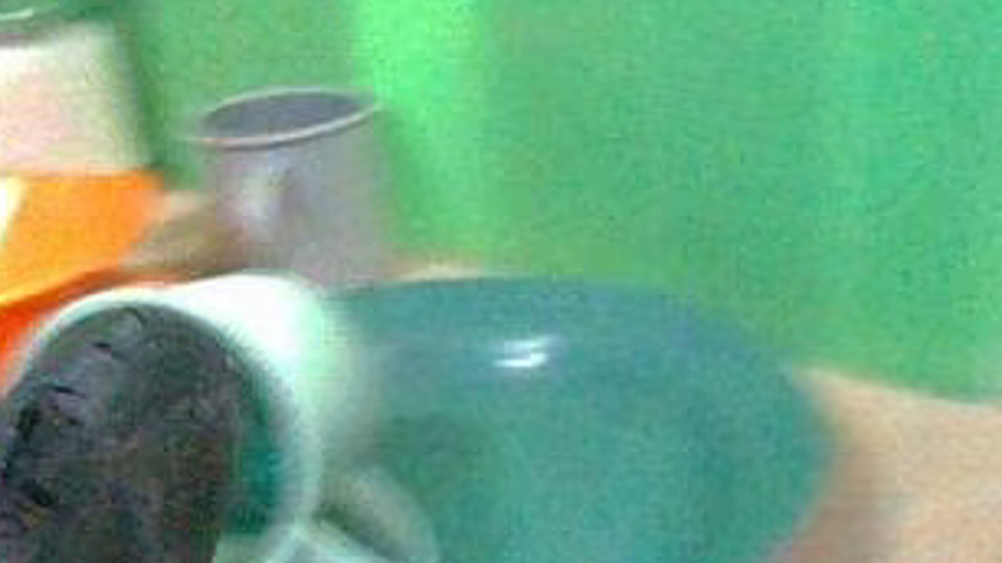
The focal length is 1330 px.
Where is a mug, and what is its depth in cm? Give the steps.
Pixel: (289, 148)
Edge pixels: (213, 196), (382, 180)
Apparent size = √((382 − 213)² + (196 − 180)²) = 170 px
Real size ≈ 6.8 cm
Distance from the camera = focal length × real size / apparent size = 1330 × 6.8 / 170 = 53.2 cm
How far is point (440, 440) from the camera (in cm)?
41.1
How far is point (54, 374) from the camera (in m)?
0.08
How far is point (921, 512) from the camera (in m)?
0.36
